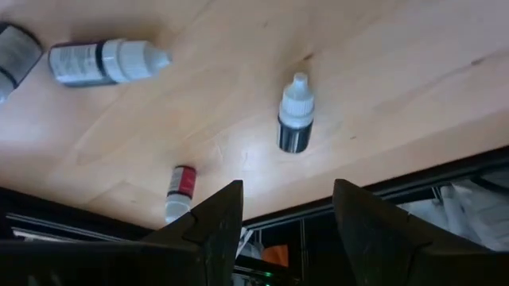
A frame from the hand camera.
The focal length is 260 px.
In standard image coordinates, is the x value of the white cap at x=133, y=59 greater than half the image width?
no
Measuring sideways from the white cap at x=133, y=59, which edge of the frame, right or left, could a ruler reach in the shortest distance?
left
